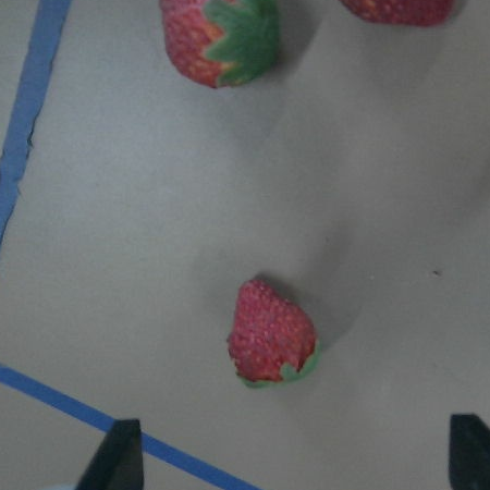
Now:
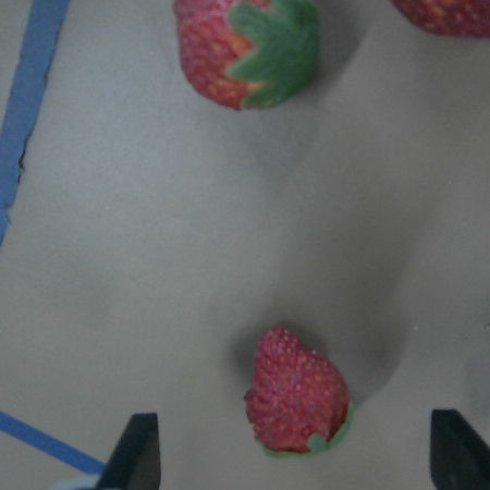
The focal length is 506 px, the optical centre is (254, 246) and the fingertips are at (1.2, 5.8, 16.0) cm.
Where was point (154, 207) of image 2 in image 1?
[145, 176]
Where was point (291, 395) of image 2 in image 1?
[265, 332]
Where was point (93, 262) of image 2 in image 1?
[93, 228]
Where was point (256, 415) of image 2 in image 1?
[236, 351]
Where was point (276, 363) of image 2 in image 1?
[252, 307]
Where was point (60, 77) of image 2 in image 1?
[63, 65]
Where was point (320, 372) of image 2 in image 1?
[290, 314]
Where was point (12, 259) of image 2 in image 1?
[21, 227]
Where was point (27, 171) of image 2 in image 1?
[35, 147]
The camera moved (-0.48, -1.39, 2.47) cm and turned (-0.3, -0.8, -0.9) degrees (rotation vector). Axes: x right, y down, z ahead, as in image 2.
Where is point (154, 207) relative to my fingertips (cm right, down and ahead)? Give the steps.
In image 1: (145, 176)
Lens distortion: small
Corrected for the turn = (145, 176) rotated by (0.3, 0.8, 0.9) degrees = (153, 172)
Disparity in y = 172 - 207 = -35 px
Pixels from centre = 172 - 246 = -74 px
Depth = (focal length × move down - pixels from centre × move ahead) / disparity = (506 × (-1.39) - (-74) × 2.47) / (-35) = (-703.34 - (-182.78)) / (-35) = -520.56 / (-35) = 14.9 cm
Right of the camera = (x - centre x) × depth / focal length = (154 - 254) × 14.9 / 506 = -2.9 cm
Down from the camera = (y - centre y) × depth / focal length = (207 - 246) × 14.9 / 506 = -1.1 cm
Offset = (right, down, depth) - fingertips = (-2.9, -1.1, 14.9) - (1.2, 5.8, 16.0) = (-4.1, -6.9, -1.1) cm
Would the fingertips close on that exact spot? no
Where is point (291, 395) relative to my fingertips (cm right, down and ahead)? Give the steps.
In image 1: (265, 332)
Lens distortion: small
Corrected for the turn = (265, 332) rotated by (0.3, 0.8, 0.9) degrees = (271, 330)
Disparity in y = 330 - 395 = -65 px
Pixels from centre = 330 - 246 = 84 px
Depth = (focal length × move down - pixels from centre × move ahead) / disparity = (506 × (-1.39) - 84 × 2.47) / (-65) = (-703.34 - 207.48) / (-65) = -910.82 / (-65) = 14.0 cm
Right of the camera = (x - centre x) × depth / focal length = (291 - 254) × 14.0 / 506 = 1.0 cm
Down from the camera = (y - centre y) × depth / focal length = (395 - 246) × 14.0 / 506 = 4.1 cm
Offset = (right, down, depth) - fingertips = (1.0, 4.1, 14.0) - (1.2, 5.8, 16.0) = (-0.2, -1.7, -2.0) cm
Would the fingertips close on that exact spot? no
